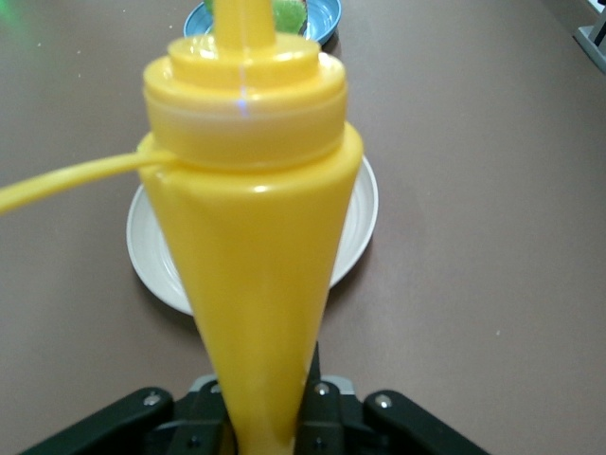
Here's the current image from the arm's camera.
Camera distance of point (x=425, y=436) (mm)? Just the number.

94

Distance from camera: which is greater, the yellow squeeze bottle at (x=251, y=238) or point (x=124, y=361)?

point (x=124, y=361)

Checking: how far is the beige-white plate at (x=356, y=228) from my camera right now (mm)? Just the number.

267

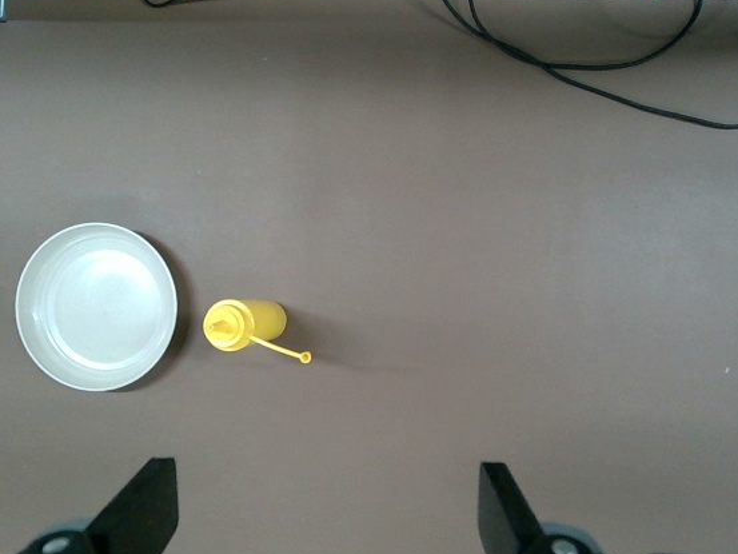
Camera distance of the yellow squeeze bottle at (x=244, y=325) (mm)? Just the number.

472

Checking: how far is point (x=170, y=172) from my camera right now (mm)? Just the number.

626

